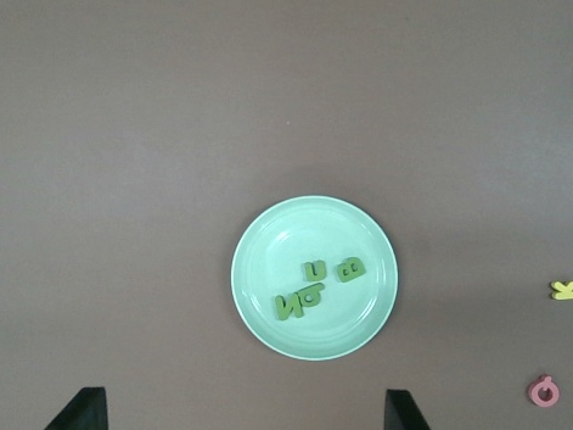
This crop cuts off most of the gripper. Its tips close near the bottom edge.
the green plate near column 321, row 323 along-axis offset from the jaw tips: 42.3 centimetres
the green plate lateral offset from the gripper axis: 6.8 centimetres to the right
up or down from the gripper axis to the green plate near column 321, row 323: down
